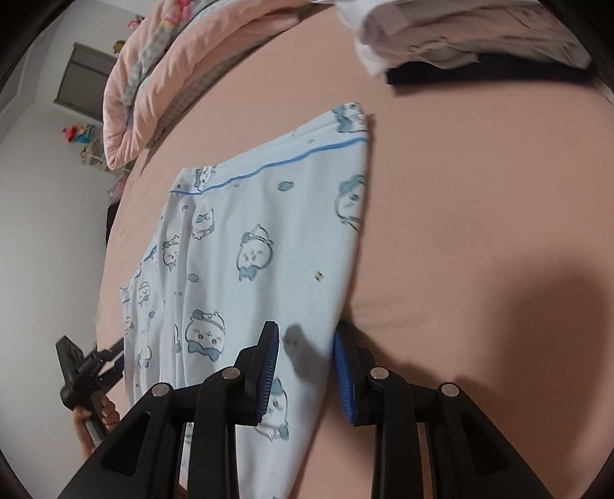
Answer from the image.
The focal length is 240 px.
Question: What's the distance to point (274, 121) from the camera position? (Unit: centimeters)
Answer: 21.7 centimeters, roughly.

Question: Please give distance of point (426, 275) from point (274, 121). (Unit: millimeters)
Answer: Roughly 214 millimeters in a straight line.

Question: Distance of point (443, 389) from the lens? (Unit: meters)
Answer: Depth: 0.062 meters.

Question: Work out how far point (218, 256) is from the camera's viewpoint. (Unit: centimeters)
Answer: Depth: 18.5 centimeters.

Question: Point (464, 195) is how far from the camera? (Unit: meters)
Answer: Its depth is about 0.095 meters.

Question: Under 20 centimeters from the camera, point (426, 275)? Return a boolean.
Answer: true

